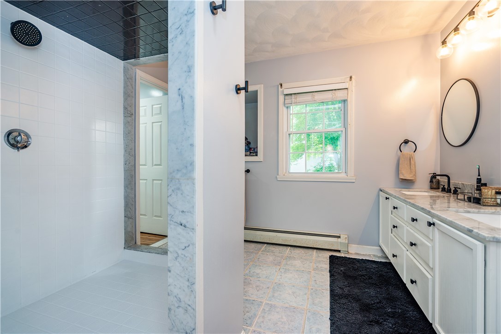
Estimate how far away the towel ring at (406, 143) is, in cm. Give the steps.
Edges: (398, 146), (417, 146)
Real size ≈ 20.1 cm
Size in pixels = 417 - 398 = 19 px
Focal length ≈ 220 px
Depth = focal length * real size / size in pixels = 220 * 20.1 / 19 = 232.7 cm
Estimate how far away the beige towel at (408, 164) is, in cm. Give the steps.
Edges: (407, 152), (407, 180)
Real size ≈ 31.1 cm
Size in pixels = 180 - 152 = 28 px
Depth = focal length * real size / size in pixels = 220 * 31.1 / 28 = 244.4 cm
